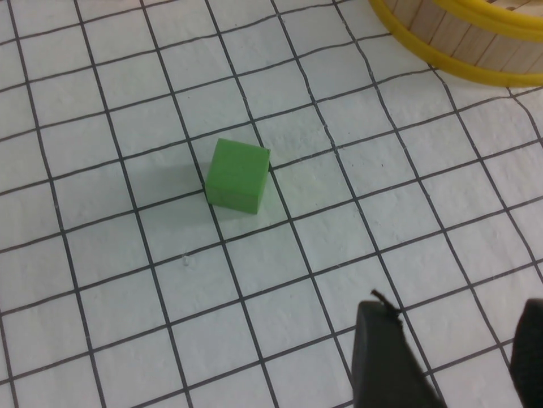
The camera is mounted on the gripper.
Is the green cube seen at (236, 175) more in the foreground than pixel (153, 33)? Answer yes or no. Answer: Yes
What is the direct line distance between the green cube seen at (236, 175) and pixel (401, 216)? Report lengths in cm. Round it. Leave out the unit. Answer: 12
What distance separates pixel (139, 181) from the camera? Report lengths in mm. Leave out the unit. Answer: 347
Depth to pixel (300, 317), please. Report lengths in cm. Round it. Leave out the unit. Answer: 32
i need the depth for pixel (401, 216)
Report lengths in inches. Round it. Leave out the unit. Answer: 14
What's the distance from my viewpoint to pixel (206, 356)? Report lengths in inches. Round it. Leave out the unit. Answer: 12
